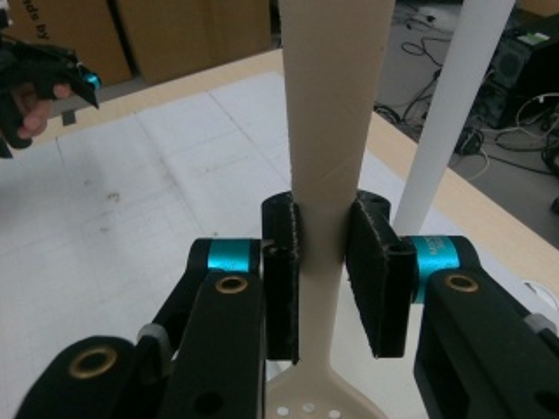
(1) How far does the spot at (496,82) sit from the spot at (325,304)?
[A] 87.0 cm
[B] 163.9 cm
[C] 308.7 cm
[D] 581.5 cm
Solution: B
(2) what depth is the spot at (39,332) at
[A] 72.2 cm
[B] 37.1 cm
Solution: B
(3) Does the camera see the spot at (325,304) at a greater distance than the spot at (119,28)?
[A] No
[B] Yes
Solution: A
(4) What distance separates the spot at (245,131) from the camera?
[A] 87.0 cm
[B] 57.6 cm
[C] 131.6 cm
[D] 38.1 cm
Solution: B
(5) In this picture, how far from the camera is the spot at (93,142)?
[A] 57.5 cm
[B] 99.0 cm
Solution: A
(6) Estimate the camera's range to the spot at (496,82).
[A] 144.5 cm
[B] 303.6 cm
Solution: A
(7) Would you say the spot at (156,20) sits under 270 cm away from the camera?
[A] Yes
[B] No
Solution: A
